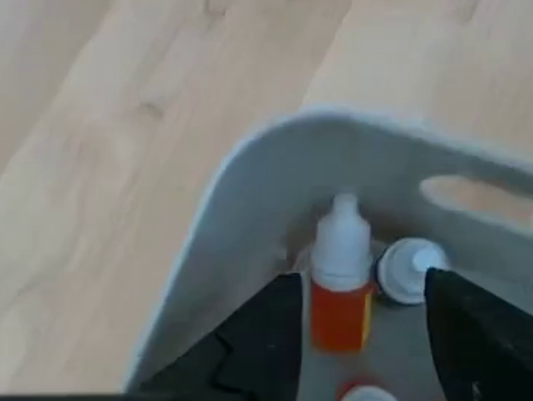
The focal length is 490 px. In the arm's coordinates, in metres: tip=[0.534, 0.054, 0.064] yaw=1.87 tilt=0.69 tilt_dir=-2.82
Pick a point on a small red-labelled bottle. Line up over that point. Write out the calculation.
Small red-labelled bottle: at (343, 243)
Where the gripper would land: (353, 301)
Error right in the image ≈ -0.003 m
Error up in the image ≈ 0.014 m
Image right, in the arm's axes = (cos(yaw), sin(yaw)) = (cos(1.87), sin(1.87)) = (-0.295, 0.956)
Image up, in the arm's axes = (-sin(yaw), cos(yaw)) = (-0.956, -0.295)
Move = error right * image right + error up * image up = -0.003 * (-0.295, 0.956) + 0.014 * (-0.956, -0.295) = (-0.012, -0.007) m
Target = tip + move = (0.534, 0.054) + (-0.012, -0.007) = (0.522, 0.047) m
Distance to move = sqrt((-0.012)^2 + (-0.007)^2) = 0.014 m
Lined up before moving (within 0.02 m)? 0.014 < 0.02, so yes
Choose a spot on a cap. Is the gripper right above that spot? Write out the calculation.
Cap: at (413, 255)
Where the gripper would land: (353, 301)
Error right in the image ≈ 0.019 m
Error up in the image ≈ 0.014 m
Image right, in the arm's axes = (cos(yaw), sin(yaw)) = (cos(1.87), sin(1.87)) = (-0.295, 0.956)
Image up, in the arm's axes = (-sin(yaw), cos(yaw)) = (-0.956, -0.295)
Move = error right * image right + error up * image up = 0.019 * (-0.295, 0.956) + 0.014 * (-0.956, -0.295) = (-0.019, 0.014) m
Target = tip + move = (0.534, 0.054) + (-0.019, 0.014) = (0.515, 0.068) m
Distance to move = sqrt((-0.019)^2 + 0.014^2) = 0.024 m
Lined up (within 0.02 m)? 0.024 >= 0.02, so no
